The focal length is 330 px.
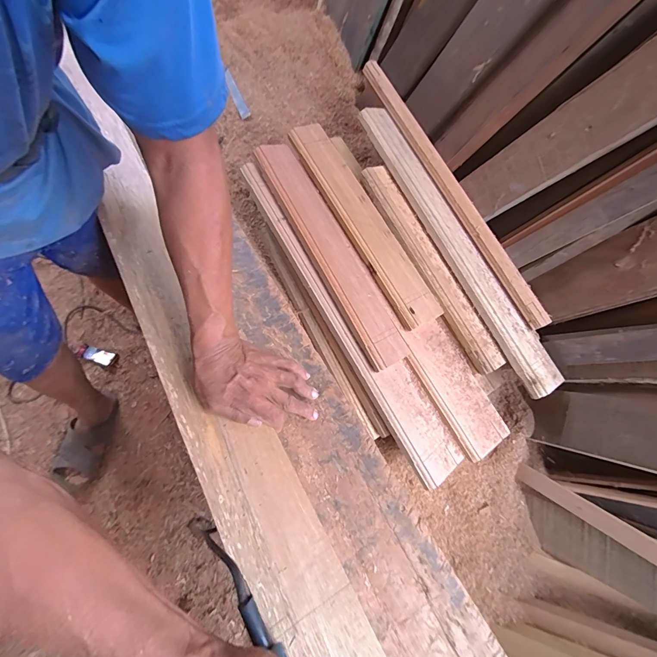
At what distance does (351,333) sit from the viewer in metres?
0.633

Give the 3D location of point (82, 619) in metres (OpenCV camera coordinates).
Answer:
(-0.169, 0.200, 0.230)

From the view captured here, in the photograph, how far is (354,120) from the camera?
0.993m

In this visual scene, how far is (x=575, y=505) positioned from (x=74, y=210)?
99.2 cm

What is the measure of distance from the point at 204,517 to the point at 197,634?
0.724m

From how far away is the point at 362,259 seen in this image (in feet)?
2.279

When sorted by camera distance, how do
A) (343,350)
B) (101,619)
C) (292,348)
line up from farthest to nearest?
1. (343,350)
2. (292,348)
3. (101,619)

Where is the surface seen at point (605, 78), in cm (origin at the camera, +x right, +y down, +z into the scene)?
(44.0, -39.8, 53.2)

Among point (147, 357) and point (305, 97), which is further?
point (147, 357)

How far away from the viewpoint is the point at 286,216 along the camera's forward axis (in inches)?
26.17

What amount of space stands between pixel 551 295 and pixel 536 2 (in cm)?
53.0

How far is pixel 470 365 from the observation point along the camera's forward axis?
2.260ft

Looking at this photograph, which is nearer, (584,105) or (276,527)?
(276,527)

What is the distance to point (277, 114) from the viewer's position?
97.3 centimetres

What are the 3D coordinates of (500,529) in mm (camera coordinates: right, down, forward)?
(373, 436, 726)

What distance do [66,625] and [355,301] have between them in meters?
0.529

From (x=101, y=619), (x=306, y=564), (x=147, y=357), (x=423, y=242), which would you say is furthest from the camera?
(x=147, y=357)

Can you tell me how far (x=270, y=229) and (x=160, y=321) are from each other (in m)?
0.303

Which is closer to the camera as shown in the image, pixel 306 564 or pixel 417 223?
pixel 306 564

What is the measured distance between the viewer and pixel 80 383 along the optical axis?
839mm

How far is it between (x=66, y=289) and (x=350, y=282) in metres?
1.111

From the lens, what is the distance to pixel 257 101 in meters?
0.973

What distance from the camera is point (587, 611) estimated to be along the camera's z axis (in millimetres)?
656
